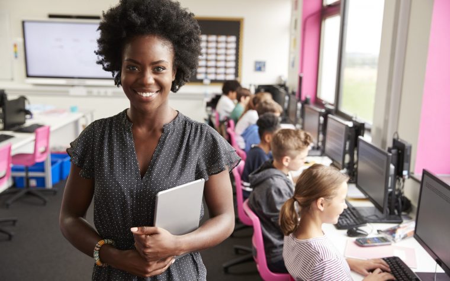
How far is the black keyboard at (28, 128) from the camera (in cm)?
451.2
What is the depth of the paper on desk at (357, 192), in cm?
292.0
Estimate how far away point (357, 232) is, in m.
2.240
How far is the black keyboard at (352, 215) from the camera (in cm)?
237.7
